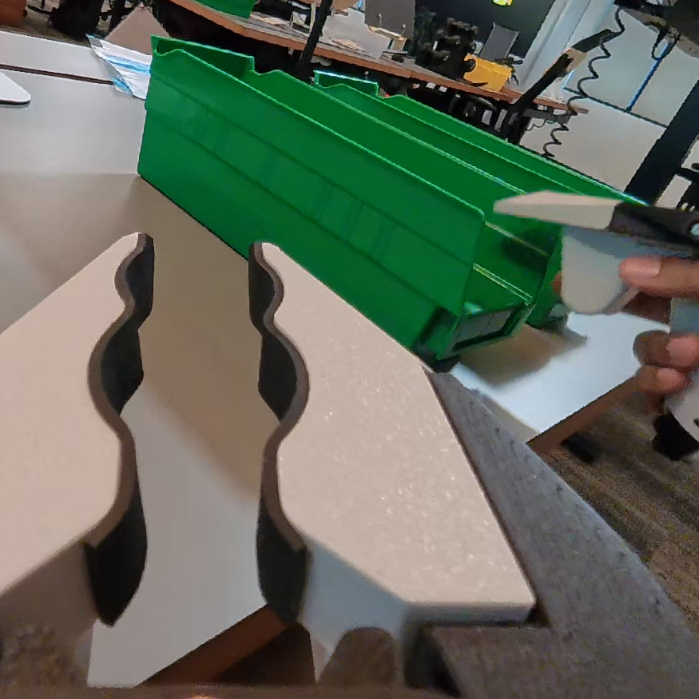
The distance between the lens and the bins @ [316, 191] is 37 centimetres.
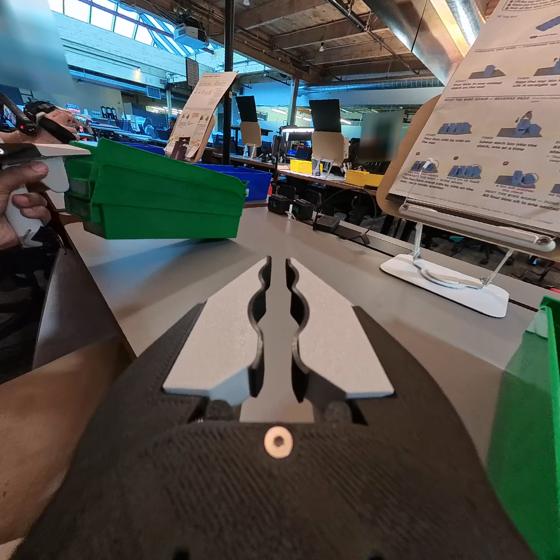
The distance between the lens and the white stand @ [454, 281] is 49 centimetres.
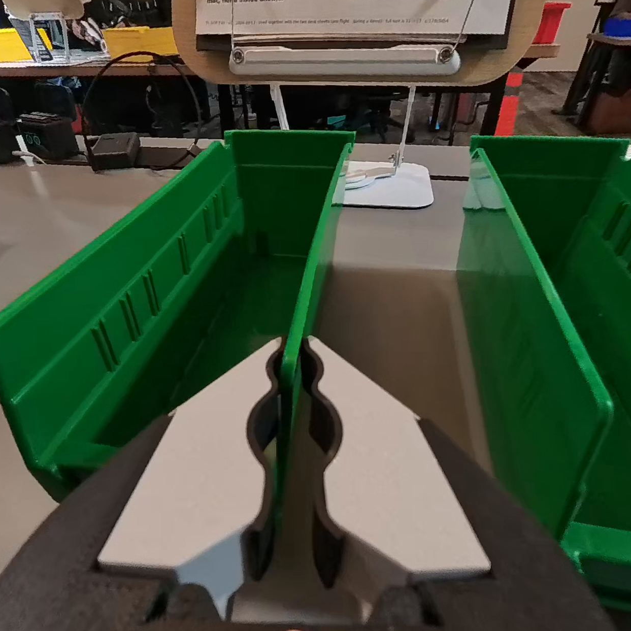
The distance between the lens and the counter @ [384, 294] is 34 centimetres.
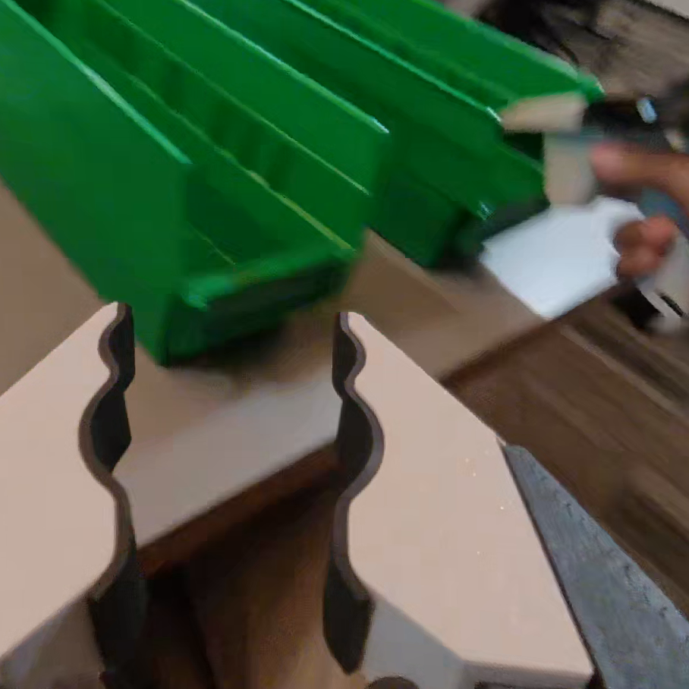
The distance between the lens and point [476, 373] is 36 centimetres.
